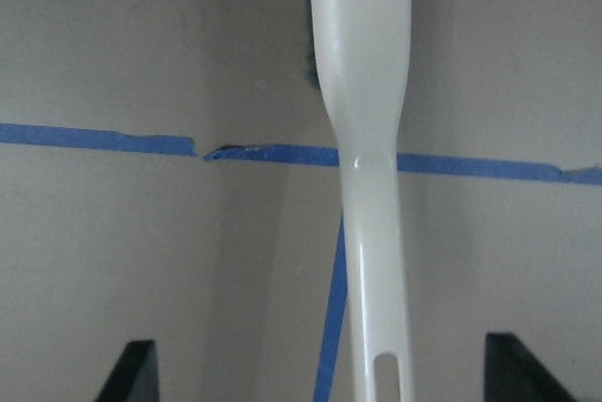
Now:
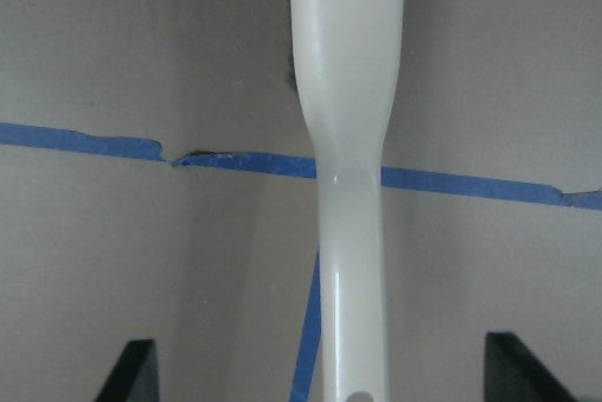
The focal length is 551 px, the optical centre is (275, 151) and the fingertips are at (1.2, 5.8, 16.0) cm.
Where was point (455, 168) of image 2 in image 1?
[462, 152]
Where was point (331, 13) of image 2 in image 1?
[348, 16]
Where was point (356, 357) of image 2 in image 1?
[385, 320]
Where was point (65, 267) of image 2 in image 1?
[108, 258]
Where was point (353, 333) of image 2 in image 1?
[382, 299]
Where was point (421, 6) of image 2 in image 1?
[425, 4]
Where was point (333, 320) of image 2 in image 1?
[359, 290]
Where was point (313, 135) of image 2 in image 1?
[337, 125]
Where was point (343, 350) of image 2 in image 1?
[369, 315]
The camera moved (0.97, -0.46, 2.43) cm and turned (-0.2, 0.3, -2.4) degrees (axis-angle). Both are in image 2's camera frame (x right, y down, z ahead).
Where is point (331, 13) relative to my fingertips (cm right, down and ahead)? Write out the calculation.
Match in image 1: (348, 16)
Lens distortion: small
With the camera's turn undone = (348, 16) rotated by (0.2, -0.3, 2.4) degrees = (351, 17)
Disparity in x = 351 - 331 = 20 px
Pixels from centre = 351 - 275 = 76 px
Depth = (focal length * move right - pixels from centre * move ahead) / disparity = (551 * 0.97 - 76 * 2.43) / 20 = (534.47 - 184.68) / 20 = 349.79 / 20 = 17.5 cm
Right of the camera = (x - centre x) * depth / focal length = (331 - 275) * 17.5 / 551 = 1.8 cm
Down from the camera = (y - centre y) * depth / focal length = (13 - 151) * 17.5 / 551 = -4.4 cm
From the fingertips = (right, down, depth) - fingertips = (1.8, -4.4, 17.5) - (1.2, 5.8, 16.0) = (0.6, -10.2, 1.5) cm
Would closing now pinch that exact spot? no
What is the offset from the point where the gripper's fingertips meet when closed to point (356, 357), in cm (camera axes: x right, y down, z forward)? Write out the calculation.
Match in image 1: (385, 320)
Lens distortion: small
With the camera's turn undone = (385, 320) rotated by (0.2, -0.3, 2.4) degrees = (375, 322)
Disparity in y = 322 - 357 = -35 px
Pixels from centre = 322 - 151 = 171 px
Depth = (focal length * move down - pixels from centre * move ahead) / disparity = (551 * (-0.46) - 171 * 2.43) / (-35) = (-253.46 - 415.53) / (-35) = -668.99 / (-35) = 19.1 cm
Right of the camera = (x - centre x) * depth / focal length = (356 - 275) * 19.1 / 551 = 2.8 cm
Down from the camera = (y - centre y) * depth / focal length = (357 - 151) * 19.1 / 551 = 7.1 cm
From the fingertips = (right, down, depth) - fingertips = (2.8, 7.1, 19.1) - (1.2, 5.8, 16.0) = (1.6, 1.3, 3.1) cm
Would closing now pinch that exact spot? no
